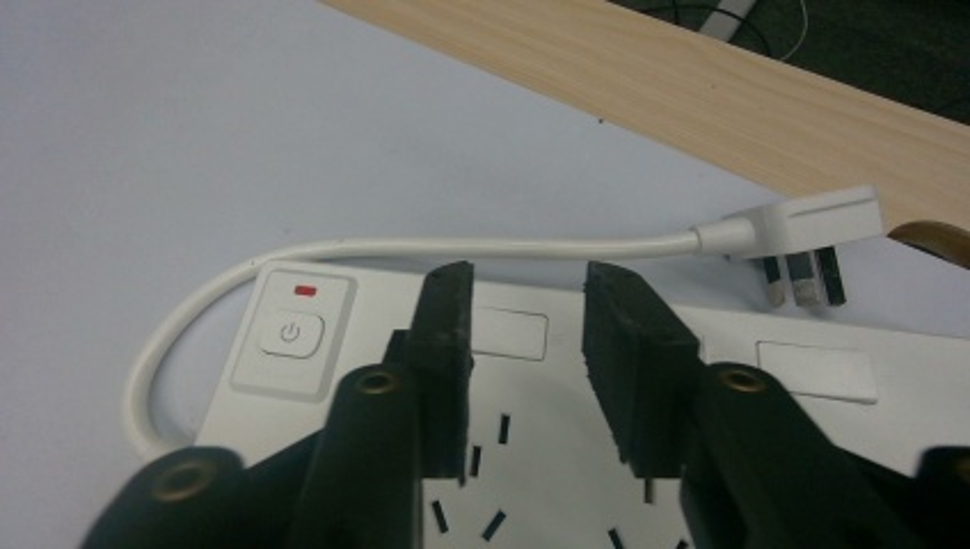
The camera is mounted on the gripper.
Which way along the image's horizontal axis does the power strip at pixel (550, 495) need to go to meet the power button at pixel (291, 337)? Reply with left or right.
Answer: left
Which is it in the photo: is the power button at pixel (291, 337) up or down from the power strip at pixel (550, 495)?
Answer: up
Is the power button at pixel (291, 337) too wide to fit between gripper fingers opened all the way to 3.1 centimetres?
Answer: Nope.
